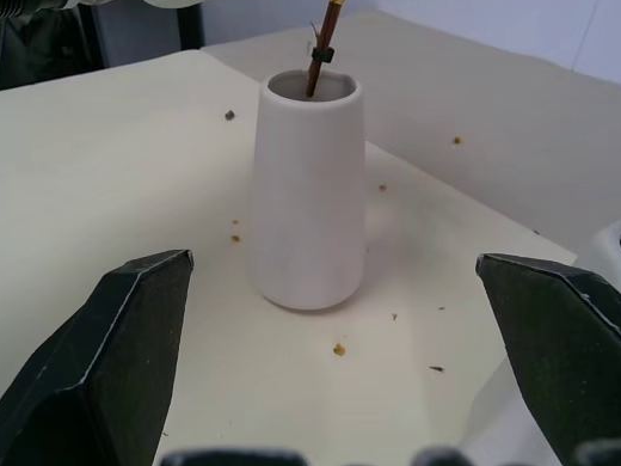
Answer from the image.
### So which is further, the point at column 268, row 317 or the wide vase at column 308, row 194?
point at column 268, row 317

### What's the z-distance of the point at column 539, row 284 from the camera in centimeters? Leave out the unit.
8.3

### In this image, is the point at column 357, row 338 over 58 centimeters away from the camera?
no

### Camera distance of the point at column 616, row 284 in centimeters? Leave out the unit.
14.1

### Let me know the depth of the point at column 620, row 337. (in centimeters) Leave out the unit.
6.6

